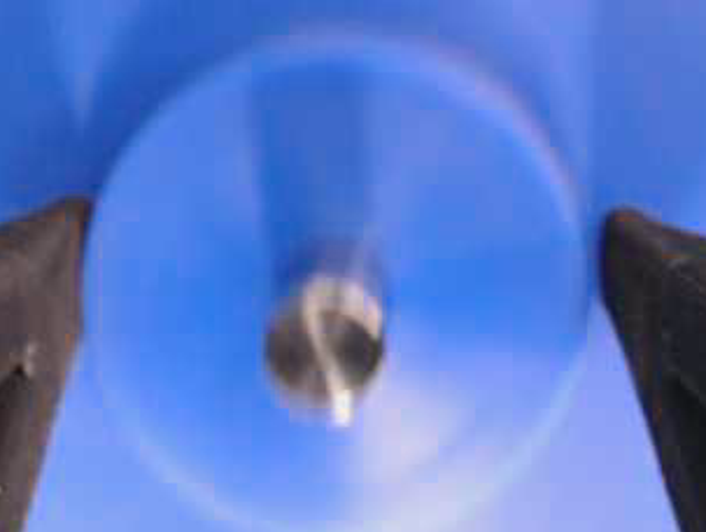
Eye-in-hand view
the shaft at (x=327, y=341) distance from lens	15 centimetres
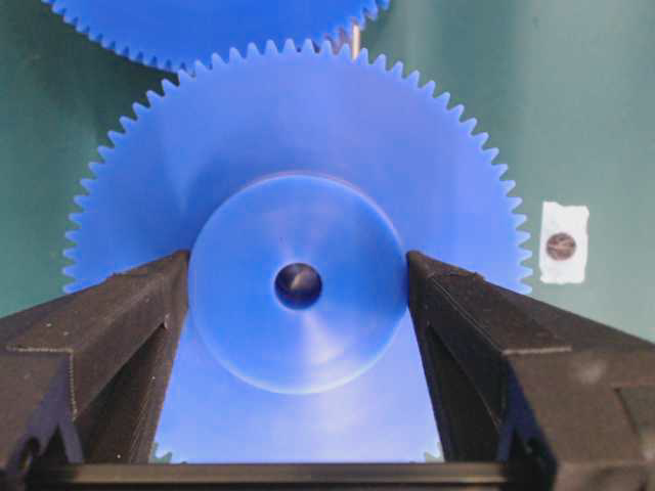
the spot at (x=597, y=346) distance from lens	9 centimetres
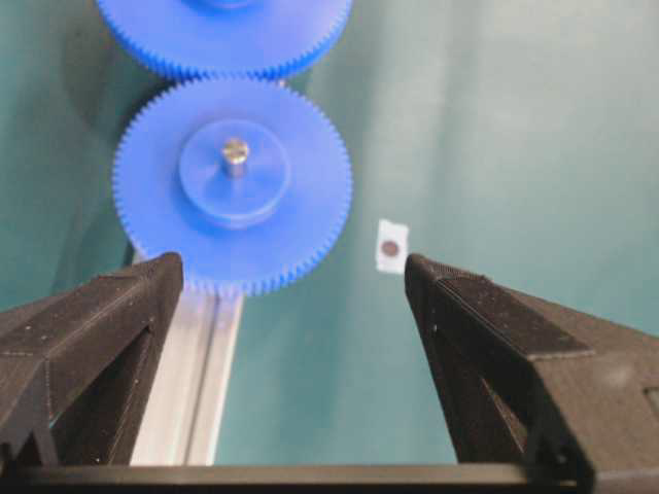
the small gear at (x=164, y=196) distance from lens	33 centimetres
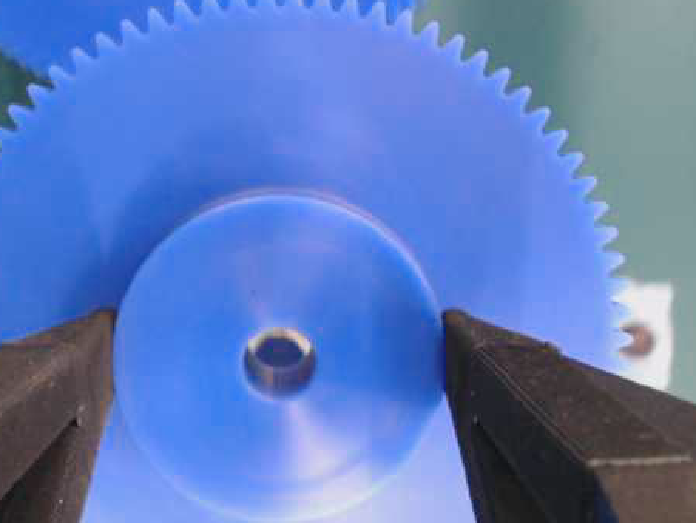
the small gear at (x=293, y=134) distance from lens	16 centimetres
